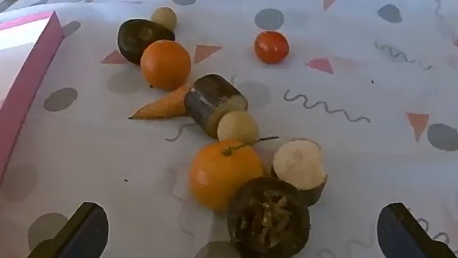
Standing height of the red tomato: 1.8 cm
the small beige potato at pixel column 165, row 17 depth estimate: 30.8 cm
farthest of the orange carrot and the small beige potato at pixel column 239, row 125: the orange carrot
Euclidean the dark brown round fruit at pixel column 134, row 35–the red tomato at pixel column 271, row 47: 11.7 cm
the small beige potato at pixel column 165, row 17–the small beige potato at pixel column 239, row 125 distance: 16.2 cm
